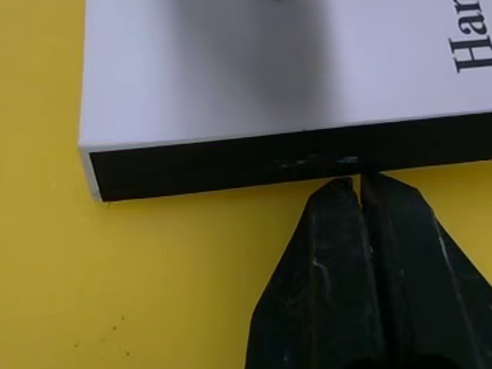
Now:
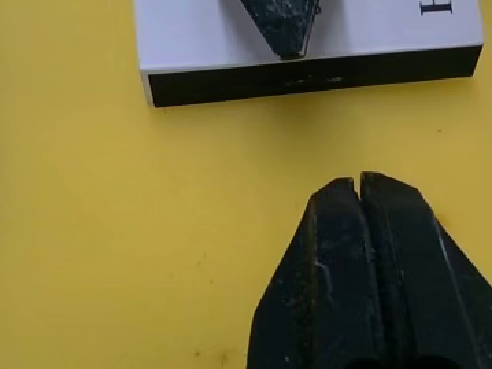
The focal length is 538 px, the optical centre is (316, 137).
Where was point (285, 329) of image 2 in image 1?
on the gripper
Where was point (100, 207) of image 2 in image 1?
[0, 241]
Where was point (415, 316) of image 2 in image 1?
on the gripper
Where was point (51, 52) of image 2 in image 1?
out of view
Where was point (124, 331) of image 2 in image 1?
out of view
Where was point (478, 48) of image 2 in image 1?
moved
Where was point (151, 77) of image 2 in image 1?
moved
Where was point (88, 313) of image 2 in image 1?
out of view
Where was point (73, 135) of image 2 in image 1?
out of view
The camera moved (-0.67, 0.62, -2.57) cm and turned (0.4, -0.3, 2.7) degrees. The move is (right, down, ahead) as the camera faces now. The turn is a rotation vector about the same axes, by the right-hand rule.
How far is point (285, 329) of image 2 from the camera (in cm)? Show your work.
In image 1: it moves with the camera, so can't triangulate
Estimated depth ≈ 6.4 cm
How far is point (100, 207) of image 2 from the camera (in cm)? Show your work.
In image 1: (0, 241)
Lens distortion: too large to triangulate
Estimated depth ≈ 12.4 cm
